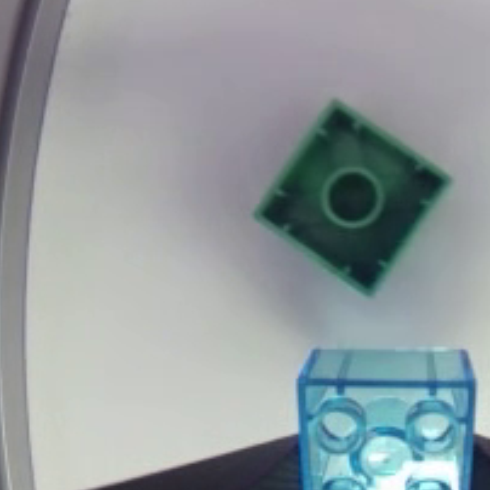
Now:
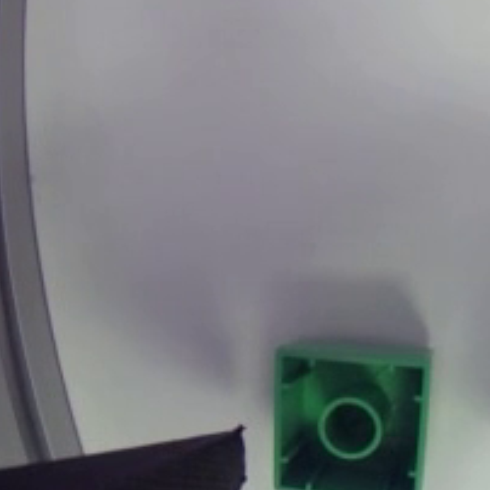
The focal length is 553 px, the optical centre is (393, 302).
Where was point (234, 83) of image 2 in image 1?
[293, 5]
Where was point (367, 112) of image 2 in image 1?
[402, 80]
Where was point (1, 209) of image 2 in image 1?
[29, 37]
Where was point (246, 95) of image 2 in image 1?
[300, 20]
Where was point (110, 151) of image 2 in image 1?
[153, 20]
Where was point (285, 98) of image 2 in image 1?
[334, 37]
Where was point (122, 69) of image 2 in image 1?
out of view
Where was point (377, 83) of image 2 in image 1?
[420, 58]
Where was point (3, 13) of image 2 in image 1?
out of view
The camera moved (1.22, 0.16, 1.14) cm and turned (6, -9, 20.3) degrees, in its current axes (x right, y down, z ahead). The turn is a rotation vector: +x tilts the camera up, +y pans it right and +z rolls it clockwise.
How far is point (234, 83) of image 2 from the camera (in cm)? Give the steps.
Match in image 1: (293, 5)
Lens distortion: too large to triangulate
Depth by eye ≈ 13.2 cm
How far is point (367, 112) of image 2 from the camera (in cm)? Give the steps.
Match in image 1: (402, 80)
Lens distortion: too large to triangulate
Depth by eye ≈ 12.9 cm
